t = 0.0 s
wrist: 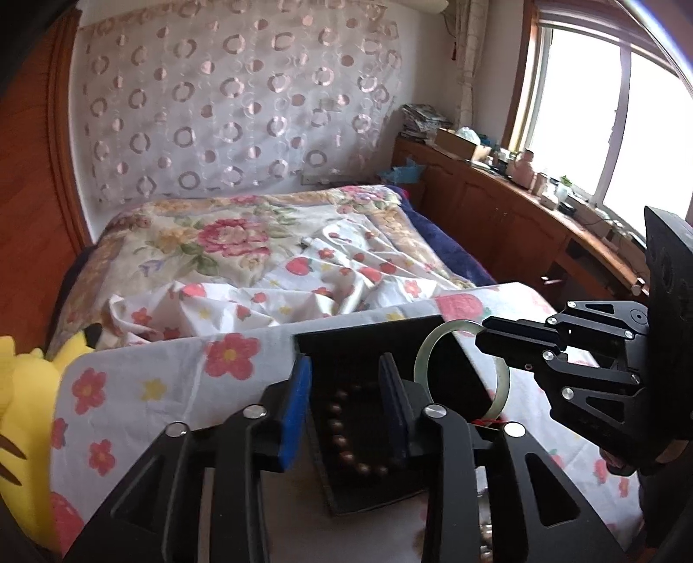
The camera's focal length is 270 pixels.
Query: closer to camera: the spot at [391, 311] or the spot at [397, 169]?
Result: the spot at [391, 311]
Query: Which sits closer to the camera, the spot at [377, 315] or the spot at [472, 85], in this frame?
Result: the spot at [377, 315]
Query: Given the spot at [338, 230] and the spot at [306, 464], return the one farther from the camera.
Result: the spot at [338, 230]
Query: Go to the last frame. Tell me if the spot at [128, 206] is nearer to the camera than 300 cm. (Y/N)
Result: Y
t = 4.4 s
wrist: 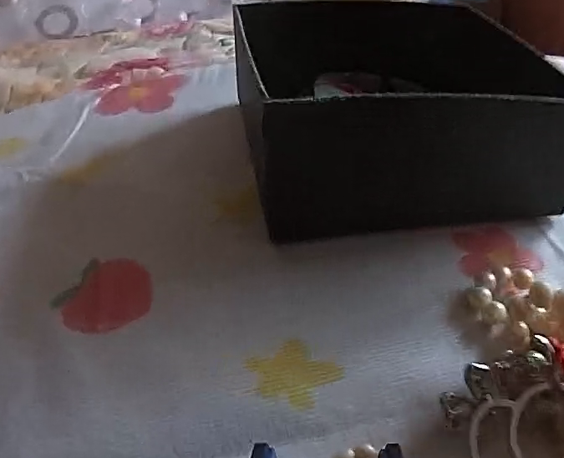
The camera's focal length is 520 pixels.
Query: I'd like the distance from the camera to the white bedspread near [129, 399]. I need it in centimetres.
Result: 14.0 cm
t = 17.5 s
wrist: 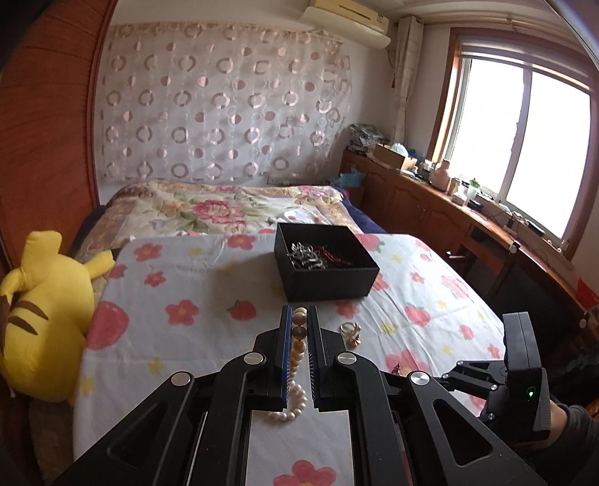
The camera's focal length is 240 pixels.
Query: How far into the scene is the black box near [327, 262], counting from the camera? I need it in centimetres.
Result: 36.7 cm
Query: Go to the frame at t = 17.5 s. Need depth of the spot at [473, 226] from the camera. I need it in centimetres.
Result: 114.5 cm
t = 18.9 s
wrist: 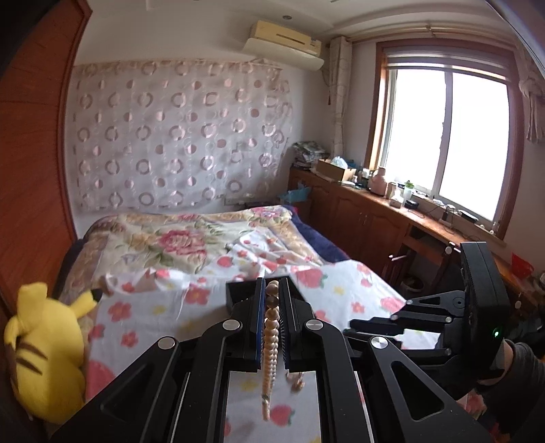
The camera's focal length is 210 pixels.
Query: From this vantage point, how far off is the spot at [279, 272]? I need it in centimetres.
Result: 82.6 cm
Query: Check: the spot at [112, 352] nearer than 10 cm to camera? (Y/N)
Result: N
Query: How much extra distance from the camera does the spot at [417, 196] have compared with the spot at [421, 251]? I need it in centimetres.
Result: 30.4 cm
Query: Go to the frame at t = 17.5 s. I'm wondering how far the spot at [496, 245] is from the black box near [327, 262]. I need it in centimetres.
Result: 137.6 cm
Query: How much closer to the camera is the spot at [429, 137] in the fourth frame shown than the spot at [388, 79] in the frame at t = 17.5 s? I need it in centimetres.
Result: 63.8 cm
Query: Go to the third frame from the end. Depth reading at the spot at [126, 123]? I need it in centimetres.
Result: 27.0 cm
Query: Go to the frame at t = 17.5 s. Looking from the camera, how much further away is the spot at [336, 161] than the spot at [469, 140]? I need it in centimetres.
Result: 80.6 cm
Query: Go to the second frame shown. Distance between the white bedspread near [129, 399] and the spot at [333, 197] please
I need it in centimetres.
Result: 9.4 cm
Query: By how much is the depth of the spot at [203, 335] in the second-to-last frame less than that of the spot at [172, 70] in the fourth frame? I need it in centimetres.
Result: 109.1 cm
